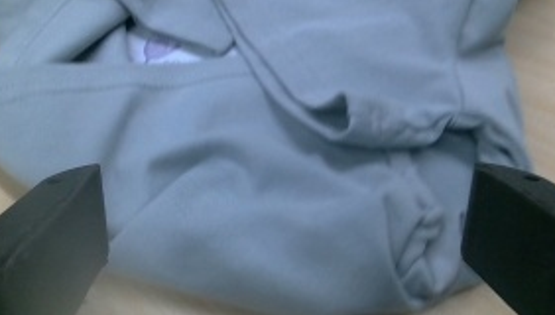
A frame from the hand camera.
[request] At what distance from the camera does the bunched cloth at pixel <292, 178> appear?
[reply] About 149 millimeters
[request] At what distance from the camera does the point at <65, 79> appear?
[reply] About 167 millimeters
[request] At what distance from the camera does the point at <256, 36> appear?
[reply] About 224 millimeters
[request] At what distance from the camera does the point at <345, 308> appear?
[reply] About 126 millimeters
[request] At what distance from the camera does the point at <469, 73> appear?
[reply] About 205 millimeters
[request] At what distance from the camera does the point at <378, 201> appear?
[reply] About 132 millimeters
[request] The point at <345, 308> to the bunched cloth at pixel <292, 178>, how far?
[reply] About 46 millimeters
